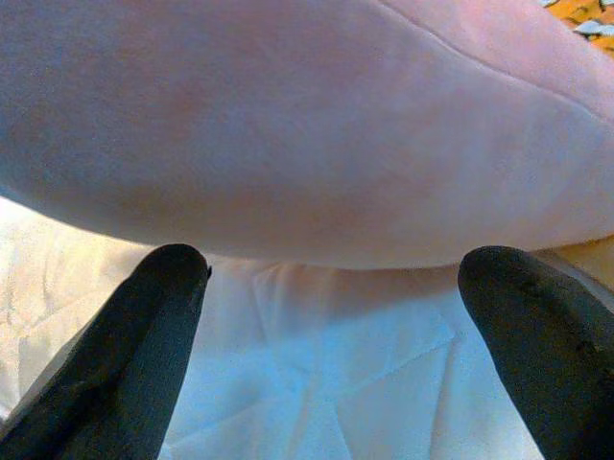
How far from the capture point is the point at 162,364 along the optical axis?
7.5cm

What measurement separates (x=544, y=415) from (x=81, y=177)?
0.11 metres

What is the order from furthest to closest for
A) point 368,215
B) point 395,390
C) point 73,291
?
1. point 73,291
2. point 395,390
3. point 368,215

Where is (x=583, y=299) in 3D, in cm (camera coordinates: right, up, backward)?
(5.0, -1.3, -7.0)

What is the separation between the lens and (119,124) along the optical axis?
0.09 meters

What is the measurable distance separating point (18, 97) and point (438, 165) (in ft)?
0.35

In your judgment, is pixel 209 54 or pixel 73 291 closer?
pixel 209 54

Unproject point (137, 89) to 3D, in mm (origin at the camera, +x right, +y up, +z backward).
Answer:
(-35, 29, -83)

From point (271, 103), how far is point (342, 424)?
7.57 inches

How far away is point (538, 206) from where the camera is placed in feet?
0.49

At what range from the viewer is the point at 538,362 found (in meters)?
0.07

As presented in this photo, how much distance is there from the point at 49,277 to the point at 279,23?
1.231ft

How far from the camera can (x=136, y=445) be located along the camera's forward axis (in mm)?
67

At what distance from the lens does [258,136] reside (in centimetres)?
9.3

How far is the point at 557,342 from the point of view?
6.8 centimetres

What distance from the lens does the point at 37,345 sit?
0.32 m

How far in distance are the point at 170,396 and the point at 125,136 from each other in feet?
0.19

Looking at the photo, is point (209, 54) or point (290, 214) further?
point (290, 214)

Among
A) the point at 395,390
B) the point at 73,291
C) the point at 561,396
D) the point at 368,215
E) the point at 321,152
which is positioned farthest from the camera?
the point at 73,291

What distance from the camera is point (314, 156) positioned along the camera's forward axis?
0.10 meters

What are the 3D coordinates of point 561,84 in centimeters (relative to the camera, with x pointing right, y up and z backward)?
(8.7, 4.9, -13.1)

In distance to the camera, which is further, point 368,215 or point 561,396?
point 368,215

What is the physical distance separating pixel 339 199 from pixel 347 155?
0.01m
